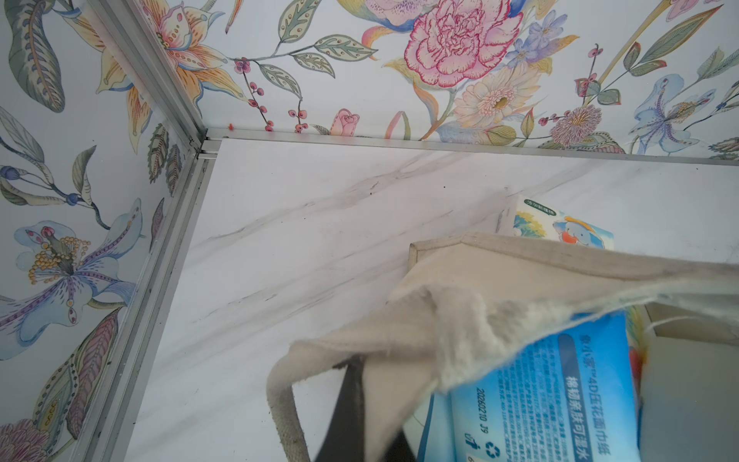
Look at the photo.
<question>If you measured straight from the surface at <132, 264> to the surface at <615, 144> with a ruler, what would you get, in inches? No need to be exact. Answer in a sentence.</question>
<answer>In the real scene, the surface at <132, 264> and the surface at <615, 144> are separated by 36 in, point to point.</answer>
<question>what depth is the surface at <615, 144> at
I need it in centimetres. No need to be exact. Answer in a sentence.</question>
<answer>From where the picture was taken, the surface at <615, 144> is about 55 cm away.</answer>
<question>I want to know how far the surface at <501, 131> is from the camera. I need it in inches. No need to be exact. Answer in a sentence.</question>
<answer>The z-distance from the camera to the surface at <501, 131> is 20 in.</answer>
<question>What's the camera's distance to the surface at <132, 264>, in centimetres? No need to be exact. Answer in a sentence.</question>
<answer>The depth of the surface at <132, 264> is 37 cm.</answer>
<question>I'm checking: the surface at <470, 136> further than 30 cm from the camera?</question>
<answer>Yes.</answer>
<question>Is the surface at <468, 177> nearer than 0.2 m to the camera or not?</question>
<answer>No.</answer>
